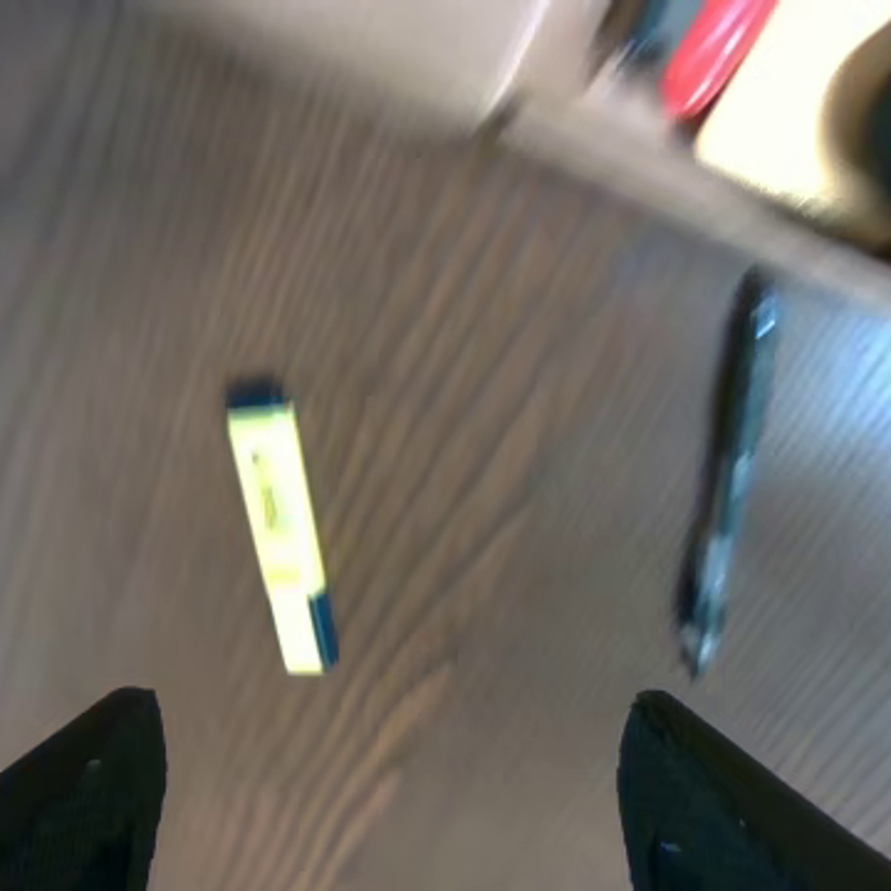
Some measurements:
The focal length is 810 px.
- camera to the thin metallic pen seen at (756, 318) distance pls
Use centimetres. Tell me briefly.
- The thin metallic pen seen at (756, 318) is at a depth of 25.2cm.
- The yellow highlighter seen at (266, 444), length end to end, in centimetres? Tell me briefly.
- The true length of the yellow highlighter seen at (266, 444), not its pixel size, is 11.7cm.
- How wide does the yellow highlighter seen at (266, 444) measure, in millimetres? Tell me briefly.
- The yellow highlighter seen at (266, 444) has a width of 25mm.
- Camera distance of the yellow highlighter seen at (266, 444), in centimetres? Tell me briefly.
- The camera is separated from the yellow highlighter seen at (266, 444) by 29.8cm.
